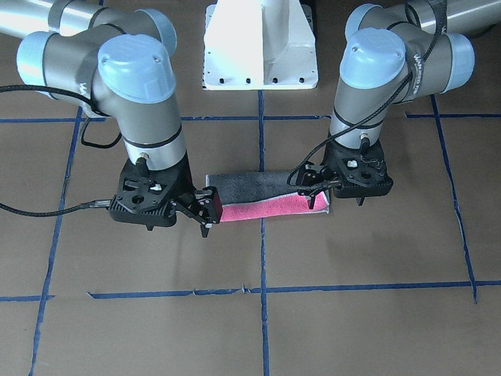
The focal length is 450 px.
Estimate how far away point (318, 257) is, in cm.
86.5
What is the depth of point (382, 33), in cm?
56.5
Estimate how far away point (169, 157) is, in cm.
57.5
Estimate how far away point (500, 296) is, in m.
0.847
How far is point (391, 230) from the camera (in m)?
0.895
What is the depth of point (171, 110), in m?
0.531
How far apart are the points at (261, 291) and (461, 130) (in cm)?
58.2
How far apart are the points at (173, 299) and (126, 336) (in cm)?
10.0
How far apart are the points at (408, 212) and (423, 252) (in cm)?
9.0
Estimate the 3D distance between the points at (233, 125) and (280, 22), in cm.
24.1
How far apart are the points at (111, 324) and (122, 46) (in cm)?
49.9
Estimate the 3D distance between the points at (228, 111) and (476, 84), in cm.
59.0
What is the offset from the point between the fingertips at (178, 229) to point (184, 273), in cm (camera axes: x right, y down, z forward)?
-1.5, 8.0, 9.6
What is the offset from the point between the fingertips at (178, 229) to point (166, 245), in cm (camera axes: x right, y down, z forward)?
-5.4, 2.8, 11.7
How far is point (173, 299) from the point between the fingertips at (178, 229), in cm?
14.8
